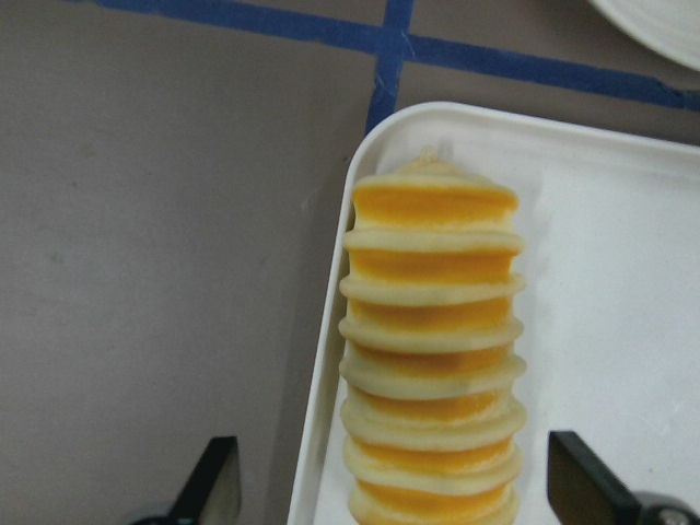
Q1. Which one is more distant from the lens: point (292, 303) or point (375, 368)?
(A) point (292, 303)
(B) point (375, 368)
A1. (A)

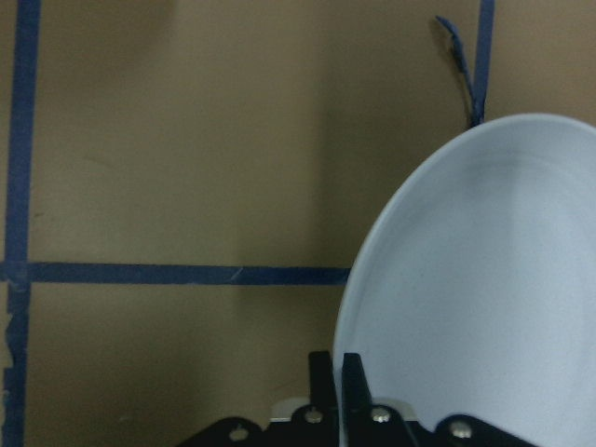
Q2. Which one is more distant from the lens: point (562, 108) or point (541, 336)?
(A) point (541, 336)
(B) point (562, 108)
A2. (B)

